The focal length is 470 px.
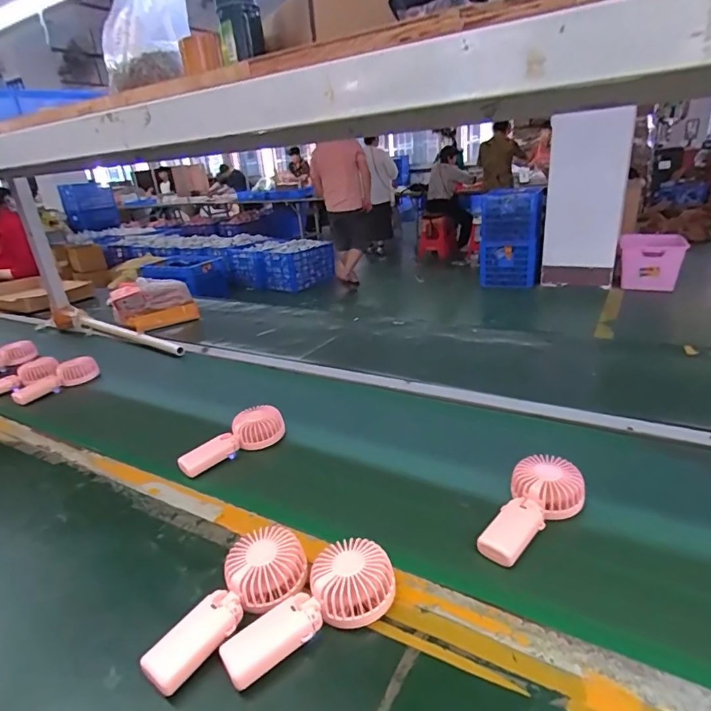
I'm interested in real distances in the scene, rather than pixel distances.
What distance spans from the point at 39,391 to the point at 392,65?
104.5cm

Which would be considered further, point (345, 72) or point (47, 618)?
point (47, 618)

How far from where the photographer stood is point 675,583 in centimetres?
50.3

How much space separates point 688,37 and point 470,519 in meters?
0.515

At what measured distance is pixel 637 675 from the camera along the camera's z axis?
40.8cm

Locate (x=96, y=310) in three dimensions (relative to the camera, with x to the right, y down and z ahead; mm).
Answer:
(-901, -156, 1618)

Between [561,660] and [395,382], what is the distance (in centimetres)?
59.1

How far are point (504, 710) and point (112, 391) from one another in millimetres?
971

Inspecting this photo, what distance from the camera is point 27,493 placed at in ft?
2.311

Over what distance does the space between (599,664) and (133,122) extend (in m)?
0.680

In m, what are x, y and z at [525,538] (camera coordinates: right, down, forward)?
(0.199, 0.214, 0.546)

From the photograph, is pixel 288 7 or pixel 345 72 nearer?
pixel 345 72

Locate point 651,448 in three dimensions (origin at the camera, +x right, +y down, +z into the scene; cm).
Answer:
(45.1, 14.1, 70.9)

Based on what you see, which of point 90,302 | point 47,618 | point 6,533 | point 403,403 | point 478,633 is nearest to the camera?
point 478,633

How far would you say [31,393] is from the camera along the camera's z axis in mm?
1019

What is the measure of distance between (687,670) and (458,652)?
0.204 metres

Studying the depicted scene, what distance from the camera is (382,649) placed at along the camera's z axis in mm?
452

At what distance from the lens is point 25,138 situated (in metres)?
0.511

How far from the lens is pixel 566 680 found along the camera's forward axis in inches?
16.13

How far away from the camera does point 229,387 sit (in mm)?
1018

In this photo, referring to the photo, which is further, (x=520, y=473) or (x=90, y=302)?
(x=90, y=302)

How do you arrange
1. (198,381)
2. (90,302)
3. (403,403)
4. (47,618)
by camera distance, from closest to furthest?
(47,618) → (403,403) → (198,381) → (90,302)

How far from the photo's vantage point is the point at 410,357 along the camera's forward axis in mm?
1145
